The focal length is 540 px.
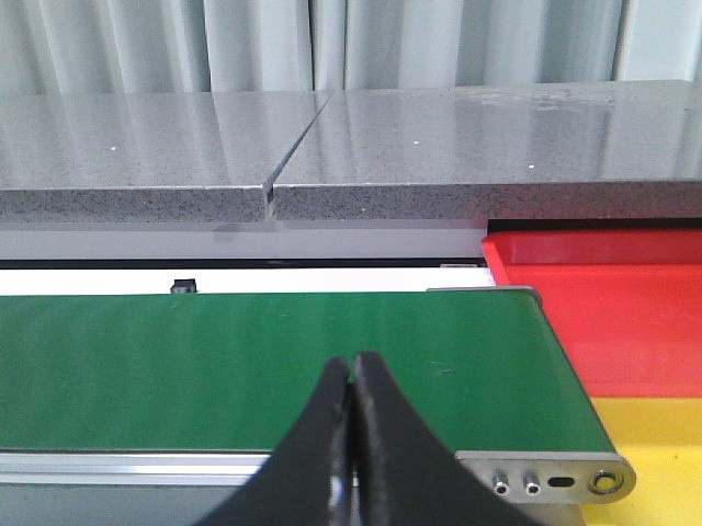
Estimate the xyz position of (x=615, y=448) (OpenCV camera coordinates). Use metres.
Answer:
(0.122, 0.091, 0.249)

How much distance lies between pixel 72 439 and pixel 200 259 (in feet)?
1.102

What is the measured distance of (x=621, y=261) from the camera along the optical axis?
1.791ft

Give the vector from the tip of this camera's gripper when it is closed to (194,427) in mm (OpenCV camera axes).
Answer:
(-80, 57, 155)

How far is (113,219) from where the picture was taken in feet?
1.836

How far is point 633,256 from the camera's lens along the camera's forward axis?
0.543 metres

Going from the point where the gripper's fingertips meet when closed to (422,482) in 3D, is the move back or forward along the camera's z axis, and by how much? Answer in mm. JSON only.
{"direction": "back", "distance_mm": 48}

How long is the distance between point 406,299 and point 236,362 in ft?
0.409

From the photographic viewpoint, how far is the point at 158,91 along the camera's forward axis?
1.176 meters

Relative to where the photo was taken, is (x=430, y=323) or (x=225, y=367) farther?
(x=430, y=323)

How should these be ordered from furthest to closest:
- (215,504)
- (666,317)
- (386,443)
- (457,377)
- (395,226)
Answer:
1. (395,226)
2. (666,317)
3. (457,377)
4. (215,504)
5. (386,443)

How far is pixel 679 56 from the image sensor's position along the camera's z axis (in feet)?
3.368

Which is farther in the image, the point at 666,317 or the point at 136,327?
the point at 666,317

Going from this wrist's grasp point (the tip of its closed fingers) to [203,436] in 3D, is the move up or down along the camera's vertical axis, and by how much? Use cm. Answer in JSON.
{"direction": "down", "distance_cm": 6.0}

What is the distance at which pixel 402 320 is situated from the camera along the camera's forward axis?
0.352 metres

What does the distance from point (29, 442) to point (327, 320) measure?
6.88 inches

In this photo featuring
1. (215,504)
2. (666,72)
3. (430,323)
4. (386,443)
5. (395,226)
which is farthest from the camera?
(666,72)

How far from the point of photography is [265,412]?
28.0 centimetres

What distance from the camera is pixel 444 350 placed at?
322mm

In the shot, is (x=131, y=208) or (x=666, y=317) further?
(x=131, y=208)

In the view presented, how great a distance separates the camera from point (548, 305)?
490 millimetres

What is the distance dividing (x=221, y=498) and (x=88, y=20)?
3.836 ft

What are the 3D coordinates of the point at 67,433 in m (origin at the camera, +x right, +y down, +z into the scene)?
(-0.140, 0.092, 0.272)

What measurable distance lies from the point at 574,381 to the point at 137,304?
0.944ft

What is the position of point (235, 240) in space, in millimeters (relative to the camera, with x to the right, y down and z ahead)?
(-120, -10, 576)

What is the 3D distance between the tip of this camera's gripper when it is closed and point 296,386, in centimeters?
18.9

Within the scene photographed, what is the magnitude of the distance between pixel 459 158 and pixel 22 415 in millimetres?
470
